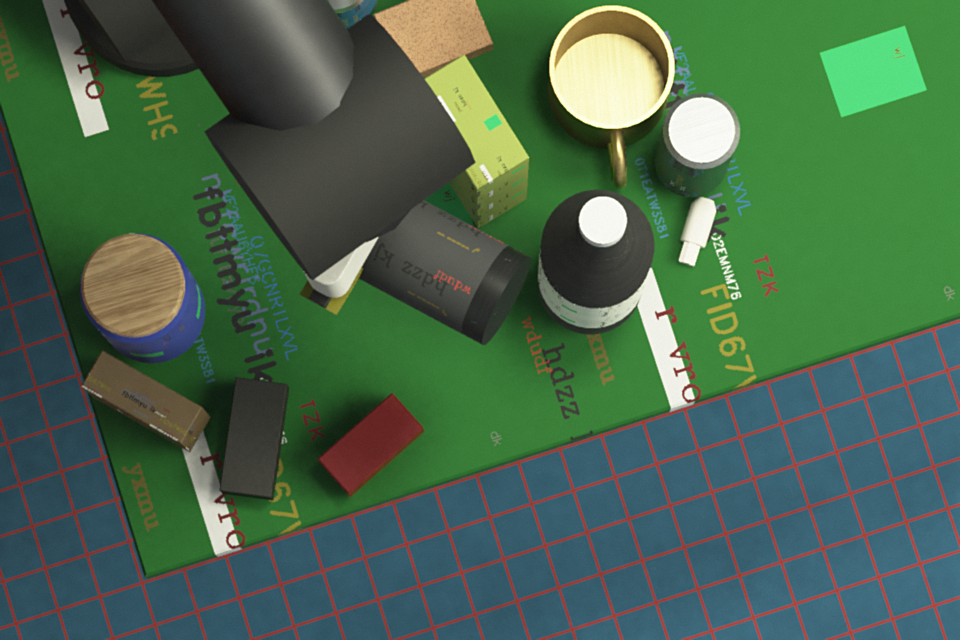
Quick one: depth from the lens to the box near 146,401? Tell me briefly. Close to 8.2 feet.
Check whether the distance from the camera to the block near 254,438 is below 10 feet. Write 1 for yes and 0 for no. 1
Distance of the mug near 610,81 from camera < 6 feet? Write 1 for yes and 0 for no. 0
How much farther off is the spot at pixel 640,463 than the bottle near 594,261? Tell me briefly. It's 3.1 feet deeper.
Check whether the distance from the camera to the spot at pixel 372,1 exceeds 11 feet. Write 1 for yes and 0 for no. 0
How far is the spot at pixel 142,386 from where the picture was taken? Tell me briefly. Somewhere near 8.2 feet.
